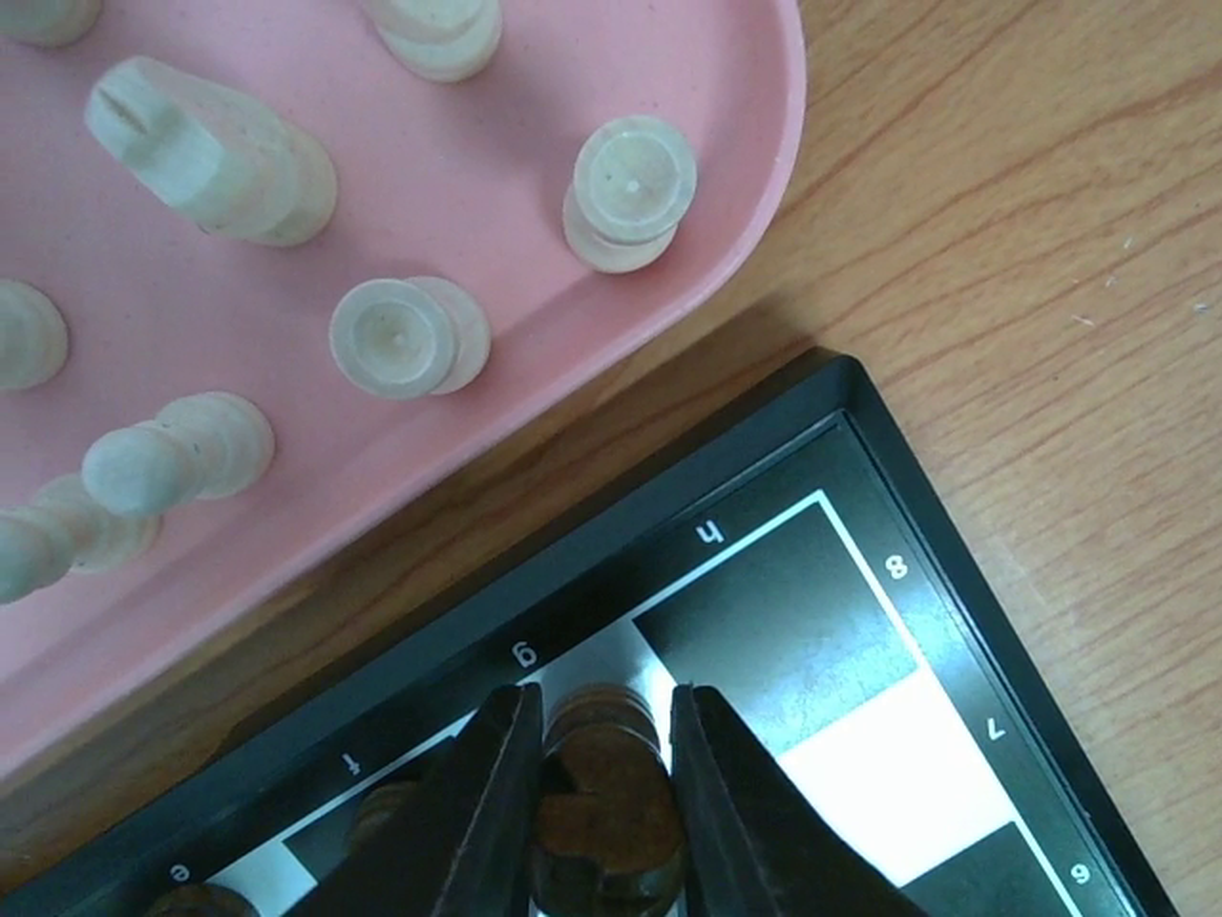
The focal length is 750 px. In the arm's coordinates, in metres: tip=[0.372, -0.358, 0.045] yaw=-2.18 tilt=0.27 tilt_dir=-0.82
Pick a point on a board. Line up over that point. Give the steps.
Board: at (783, 640)
Where the gripper would land: (609, 731)
Error right in the picture: about 0.026 m
Error up in the picture: about 0.006 m
Picture right, in the arm's axes = (cos(yaw), sin(yaw)) = (cos(-2.18), sin(-2.18)) = (-0.572, -0.820)
Picture up, in the arm's axes = (-sin(yaw), cos(yaw)) = (0.820, -0.572)
Move = error right * picture right + error up * picture up = 0.026 * (-0.572, -0.820) + 0.006 * (0.820, -0.572) = (-0.010, -0.025) m
Goal = tip + move = (0.372, -0.358) + (-0.010, -0.025) = (0.362, -0.383) m
Length of the move = sqrt((-0.010)^2 + (-0.025)^2) = 0.027 m
Lined up already (within 0.02 m)? 0.027 >= 0.02, so no
